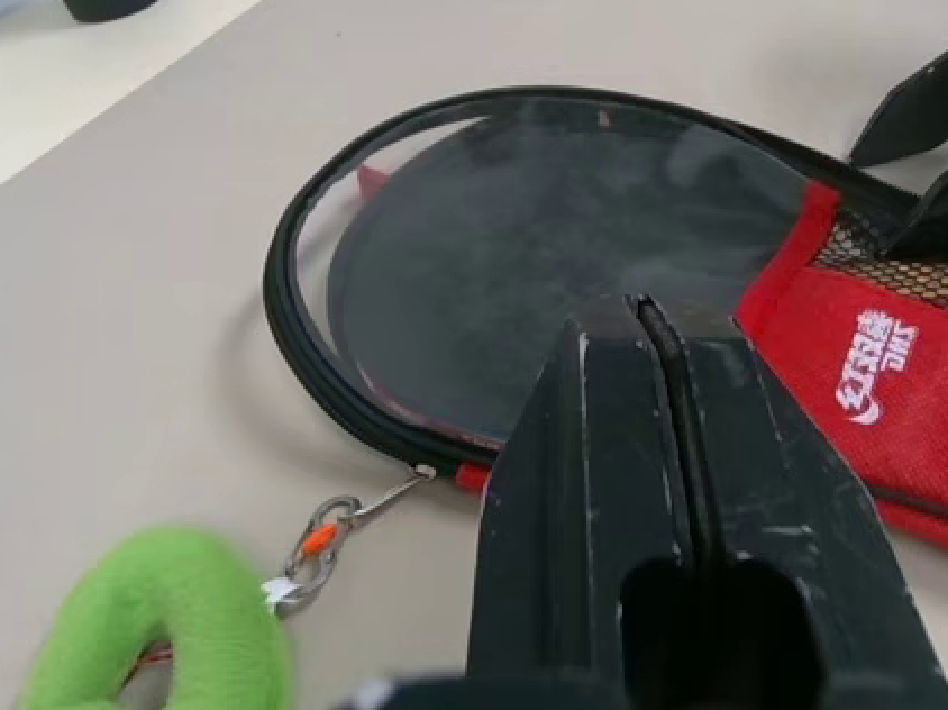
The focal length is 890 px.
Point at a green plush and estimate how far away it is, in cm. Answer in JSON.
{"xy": [171, 583], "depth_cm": 20.7}
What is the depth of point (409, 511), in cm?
23.9
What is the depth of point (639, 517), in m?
0.061
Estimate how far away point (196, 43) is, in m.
0.535
